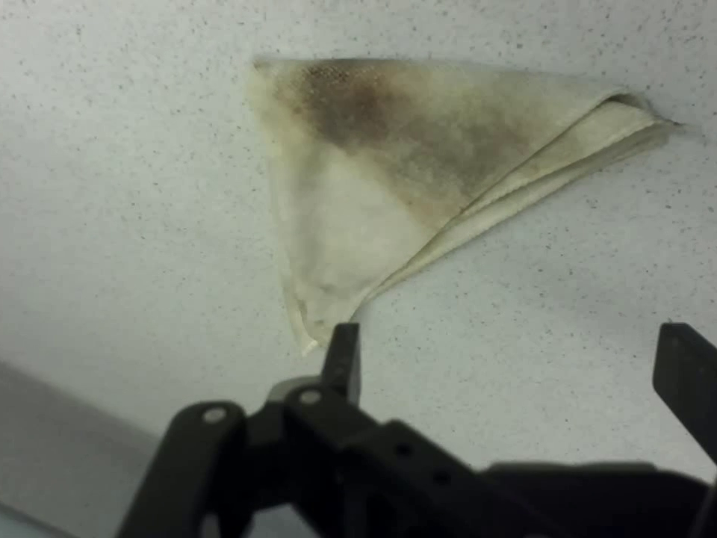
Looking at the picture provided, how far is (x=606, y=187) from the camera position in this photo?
271mm

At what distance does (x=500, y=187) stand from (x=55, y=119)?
28.0 centimetres

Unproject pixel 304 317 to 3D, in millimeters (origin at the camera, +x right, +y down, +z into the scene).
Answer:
(-38, 35, 397)

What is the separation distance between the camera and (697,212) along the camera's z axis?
0.266 meters

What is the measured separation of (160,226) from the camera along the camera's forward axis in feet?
1.286

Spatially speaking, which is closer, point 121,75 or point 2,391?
point 121,75

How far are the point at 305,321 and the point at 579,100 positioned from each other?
9.35 inches

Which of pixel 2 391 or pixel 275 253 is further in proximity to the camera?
pixel 2 391

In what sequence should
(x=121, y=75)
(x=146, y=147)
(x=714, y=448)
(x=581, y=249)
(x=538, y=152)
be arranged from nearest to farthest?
(x=714, y=448) < (x=538, y=152) < (x=581, y=249) < (x=121, y=75) < (x=146, y=147)

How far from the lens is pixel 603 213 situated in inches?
11.05

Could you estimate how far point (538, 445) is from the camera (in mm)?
417

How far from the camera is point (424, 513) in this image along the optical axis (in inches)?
3.10

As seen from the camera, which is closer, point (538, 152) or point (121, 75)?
point (538, 152)

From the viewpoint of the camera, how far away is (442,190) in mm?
296

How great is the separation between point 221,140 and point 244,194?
3.7cm

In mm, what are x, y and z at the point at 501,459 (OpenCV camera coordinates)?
(117, 157, 442)

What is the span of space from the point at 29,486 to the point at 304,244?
0.427 m

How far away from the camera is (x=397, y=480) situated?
8.4 centimetres

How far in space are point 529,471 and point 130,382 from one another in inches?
20.02

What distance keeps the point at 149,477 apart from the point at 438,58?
22.3cm

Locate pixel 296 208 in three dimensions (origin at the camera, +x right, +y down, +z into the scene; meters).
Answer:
(-0.037, -0.037, 0.338)

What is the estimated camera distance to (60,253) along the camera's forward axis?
1.459 ft

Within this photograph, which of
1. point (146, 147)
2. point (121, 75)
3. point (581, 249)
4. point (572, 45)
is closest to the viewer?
point (572, 45)
